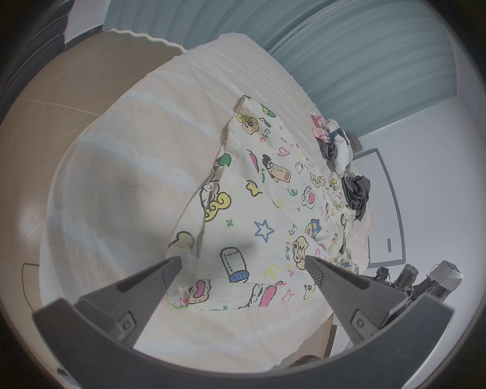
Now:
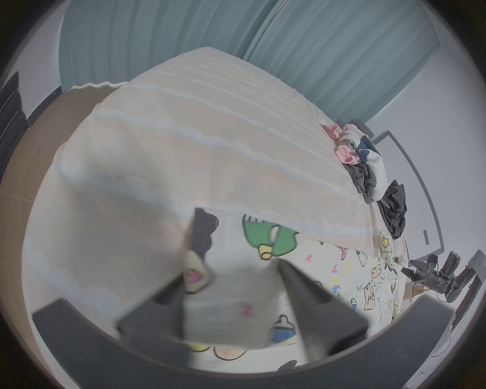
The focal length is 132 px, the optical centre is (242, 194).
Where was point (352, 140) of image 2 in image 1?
[329, 128]
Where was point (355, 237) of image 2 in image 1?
[309, 160]
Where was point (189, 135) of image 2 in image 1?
[240, 79]
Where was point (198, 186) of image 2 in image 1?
[243, 93]
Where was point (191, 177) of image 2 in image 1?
[241, 90]
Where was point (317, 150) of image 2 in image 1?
[297, 118]
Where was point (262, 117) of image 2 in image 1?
[270, 89]
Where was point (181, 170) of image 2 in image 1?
[238, 86]
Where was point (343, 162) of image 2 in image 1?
[316, 136]
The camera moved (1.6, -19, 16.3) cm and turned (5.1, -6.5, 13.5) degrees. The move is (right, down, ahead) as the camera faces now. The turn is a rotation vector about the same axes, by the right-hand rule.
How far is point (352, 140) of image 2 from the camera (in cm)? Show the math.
Same point in image 1: (329, 128)
Lens distortion: too large to triangulate
Estimated depth ≈ 36.2 cm
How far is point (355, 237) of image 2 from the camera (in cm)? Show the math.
Same point in image 1: (309, 160)
Lens distortion: too large to triangulate
Estimated depth ≈ 17.6 cm
